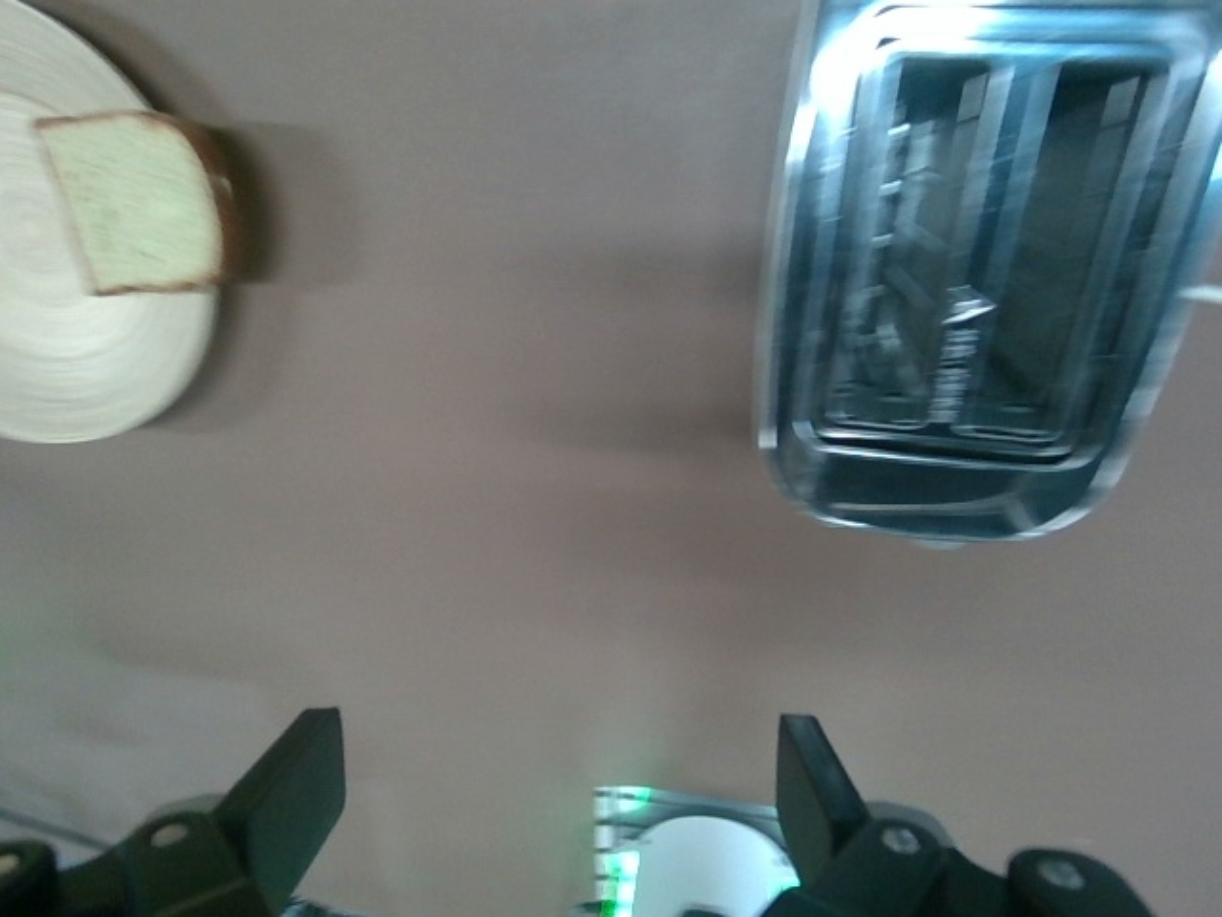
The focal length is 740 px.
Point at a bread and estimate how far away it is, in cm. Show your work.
Location: (142, 180)
Endpoints: (126, 111), (152, 290)
Size in the image = sqrt((152 - 126)^2 + (290 - 111)^2) = 181 px
Actual size: about 11.4 cm
Depth = focal length * actual size / size in the image = 740 * 11.4 / 181 = 46.6 cm
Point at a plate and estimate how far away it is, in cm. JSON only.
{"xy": [90, 363], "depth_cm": 58.2}
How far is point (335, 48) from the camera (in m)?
0.464
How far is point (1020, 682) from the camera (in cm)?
56.0
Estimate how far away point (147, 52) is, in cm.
48.9
